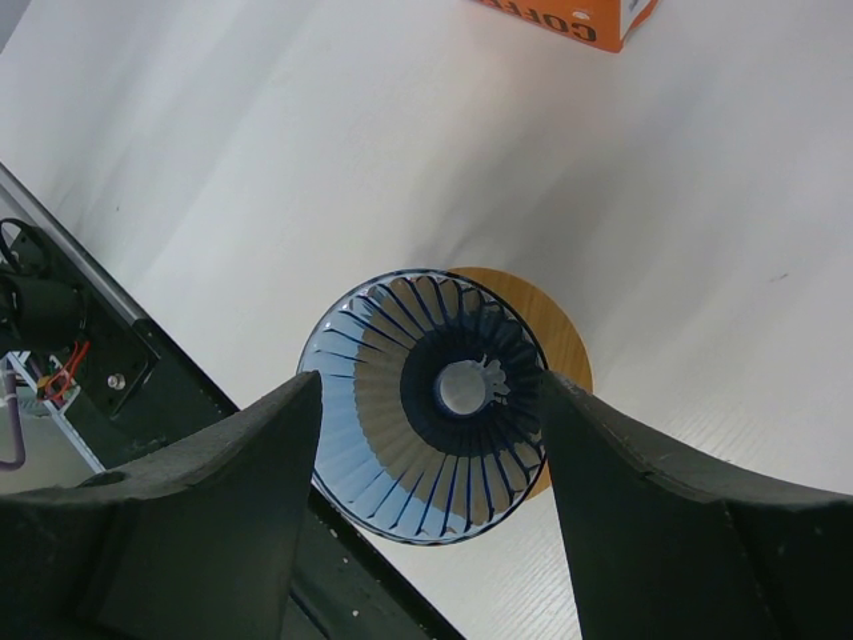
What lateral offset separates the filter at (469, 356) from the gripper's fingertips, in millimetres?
Something like 18 millimetres to the right.

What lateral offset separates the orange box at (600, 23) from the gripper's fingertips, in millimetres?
Something like 104 millimetres to the right.

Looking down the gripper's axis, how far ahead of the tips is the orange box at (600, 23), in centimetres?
Something like 25.9 centimetres.

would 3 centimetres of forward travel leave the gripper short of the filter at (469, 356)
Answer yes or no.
Yes

